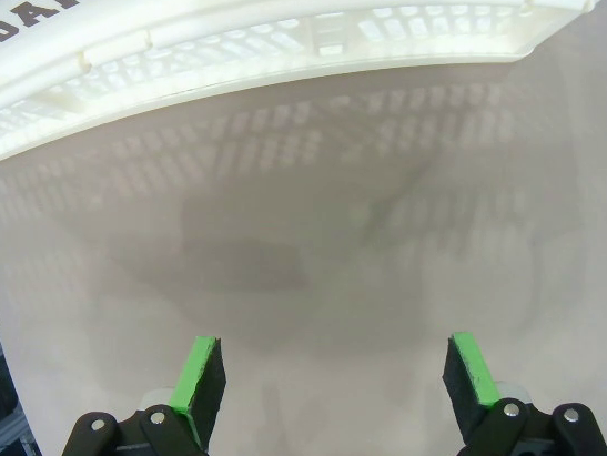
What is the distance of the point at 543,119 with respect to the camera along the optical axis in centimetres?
19.4

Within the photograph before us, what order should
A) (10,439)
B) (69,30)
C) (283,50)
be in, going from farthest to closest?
(10,439) > (283,50) > (69,30)

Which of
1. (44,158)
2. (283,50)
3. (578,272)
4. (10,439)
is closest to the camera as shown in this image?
(283,50)

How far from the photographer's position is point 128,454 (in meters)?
0.08

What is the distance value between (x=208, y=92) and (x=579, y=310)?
0.25 meters

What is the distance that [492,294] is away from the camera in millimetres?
205

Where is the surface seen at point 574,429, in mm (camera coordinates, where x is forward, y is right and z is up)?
(70, 63, -47)

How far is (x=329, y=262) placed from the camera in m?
0.21

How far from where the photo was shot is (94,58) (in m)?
0.12

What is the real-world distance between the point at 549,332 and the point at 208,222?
20.9 centimetres

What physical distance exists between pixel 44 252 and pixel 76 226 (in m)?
0.03

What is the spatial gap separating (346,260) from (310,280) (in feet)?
0.07

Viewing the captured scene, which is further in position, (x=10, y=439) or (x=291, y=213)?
(x=10, y=439)

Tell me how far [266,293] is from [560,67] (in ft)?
0.71

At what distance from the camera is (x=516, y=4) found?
111 millimetres

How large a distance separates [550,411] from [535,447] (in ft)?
0.58

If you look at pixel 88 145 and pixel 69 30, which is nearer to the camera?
pixel 69 30

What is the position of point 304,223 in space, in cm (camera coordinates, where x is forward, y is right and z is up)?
(21.0, 0.1, 0.2)

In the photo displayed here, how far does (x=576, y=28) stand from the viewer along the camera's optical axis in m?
0.19

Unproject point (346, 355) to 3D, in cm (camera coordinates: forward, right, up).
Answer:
(21.5, 2.4, -7.1)

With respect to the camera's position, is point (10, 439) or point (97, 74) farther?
point (10, 439)

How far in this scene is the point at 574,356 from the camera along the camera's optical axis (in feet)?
0.67

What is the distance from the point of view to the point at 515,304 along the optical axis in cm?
20.4
